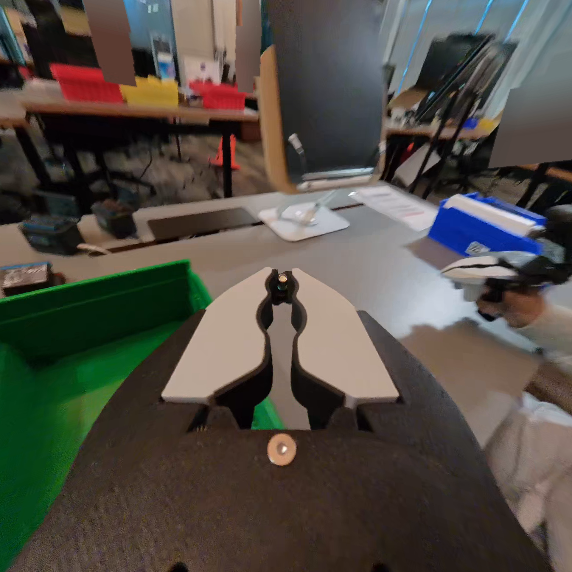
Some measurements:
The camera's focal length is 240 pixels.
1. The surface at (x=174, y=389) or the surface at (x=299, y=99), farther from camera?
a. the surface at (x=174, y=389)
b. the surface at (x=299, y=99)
b.
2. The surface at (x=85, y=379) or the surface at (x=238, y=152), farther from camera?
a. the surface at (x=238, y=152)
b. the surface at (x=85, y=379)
a.
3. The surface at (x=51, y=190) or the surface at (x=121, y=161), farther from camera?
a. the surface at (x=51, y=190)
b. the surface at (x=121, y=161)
b.
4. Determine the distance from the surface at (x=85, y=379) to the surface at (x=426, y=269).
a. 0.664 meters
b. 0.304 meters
a.
